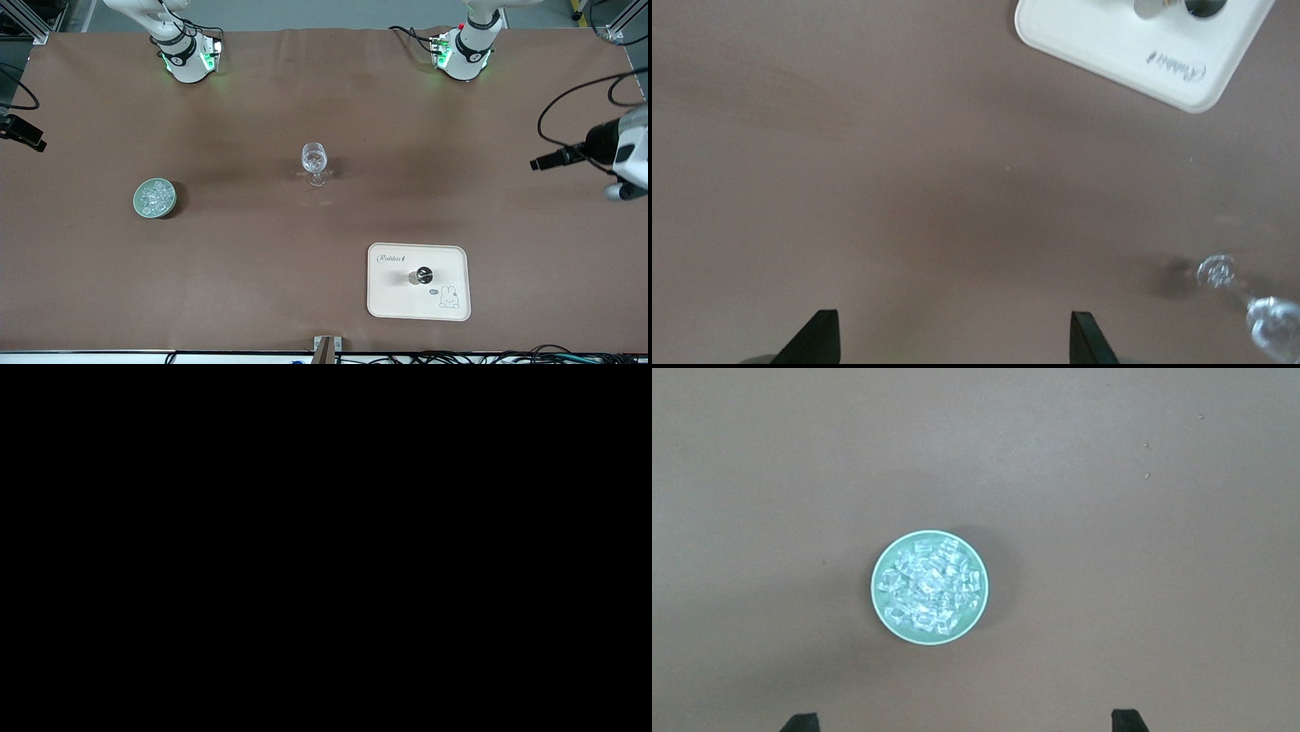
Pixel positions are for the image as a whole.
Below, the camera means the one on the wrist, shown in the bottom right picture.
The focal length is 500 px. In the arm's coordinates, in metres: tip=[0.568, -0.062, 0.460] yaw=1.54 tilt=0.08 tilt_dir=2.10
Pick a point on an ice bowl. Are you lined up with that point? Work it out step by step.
Ice bowl: pixel (930, 588)
Going straight down, the gripper lands at: (962, 565)
Error right in the picture: about -0.038 m
Error up in the picture: about -0.026 m
Picture right, in the arm's axes = (cos(yaw), sin(yaw)) = (cos(1.54), sin(1.54)) = (0.031, 1.000)
Picture up, in the arm's axes = (-sin(yaw), cos(yaw)) = (-1.000, 0.031)
Move = error right * picture right + error up * picture up = -0.038 * (0.031, 1.000) + (-0.026) * (-1.000, 0.031) = (0.025, -0.039) m
Target = tip + move = (0.568, -0.062) + (0.025, -0.039) = (0.593, -0.101) m
Distance to move = sqrt(0.025^2 + (-0.039)^2) = 0.046 m
Lined up (within 0.02 m)? 0.046 >= 0.02, so no
